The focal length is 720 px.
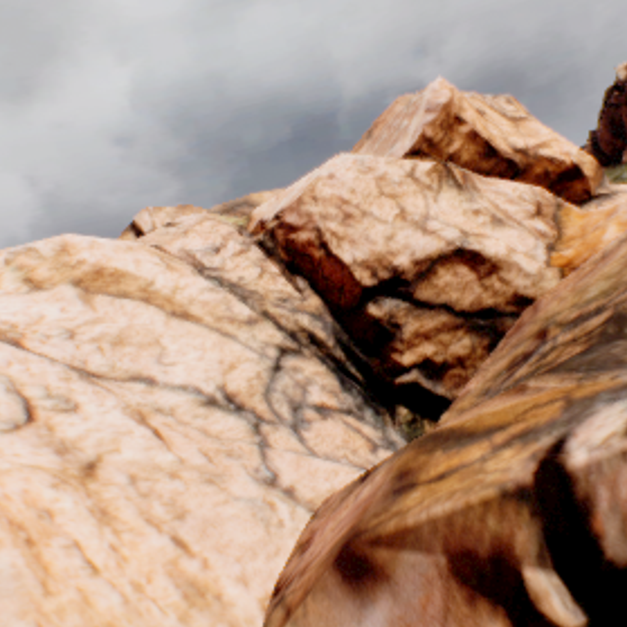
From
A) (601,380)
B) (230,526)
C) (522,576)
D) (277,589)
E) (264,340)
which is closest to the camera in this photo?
(522,576)

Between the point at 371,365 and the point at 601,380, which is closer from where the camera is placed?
the point at 601,380

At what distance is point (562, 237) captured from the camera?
1962 centimetres

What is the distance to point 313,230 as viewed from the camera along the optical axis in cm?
1972

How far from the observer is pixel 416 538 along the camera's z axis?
762 centimetres

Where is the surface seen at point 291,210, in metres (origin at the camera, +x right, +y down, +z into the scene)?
(-0.63, -2.99, 20.30)

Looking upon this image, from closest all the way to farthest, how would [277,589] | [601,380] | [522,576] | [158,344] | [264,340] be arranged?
[522,576] → [601,380] → [277,589] → [158,344] → [264,340]

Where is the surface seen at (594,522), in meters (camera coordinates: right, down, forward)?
(2.53, 1.86, 6.57)

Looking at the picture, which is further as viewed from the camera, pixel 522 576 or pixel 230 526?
pixel 230 526

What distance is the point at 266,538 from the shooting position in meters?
11.4

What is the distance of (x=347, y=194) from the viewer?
1983cm

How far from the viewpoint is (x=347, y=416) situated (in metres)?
17.3

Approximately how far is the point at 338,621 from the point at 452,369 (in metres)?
11.1

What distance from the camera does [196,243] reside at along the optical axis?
2065 cm

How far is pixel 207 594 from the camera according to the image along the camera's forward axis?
9069 mm

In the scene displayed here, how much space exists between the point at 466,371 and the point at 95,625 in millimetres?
12625

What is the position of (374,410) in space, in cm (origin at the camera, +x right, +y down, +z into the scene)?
(155, 239, 1835)

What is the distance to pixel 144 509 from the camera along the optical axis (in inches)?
416

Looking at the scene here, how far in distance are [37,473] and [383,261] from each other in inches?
428

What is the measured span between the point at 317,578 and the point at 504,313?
11166 mm

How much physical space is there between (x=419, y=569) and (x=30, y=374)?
8341 millimetres

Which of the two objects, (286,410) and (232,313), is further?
(232,313)

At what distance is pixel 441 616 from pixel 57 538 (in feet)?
14.2
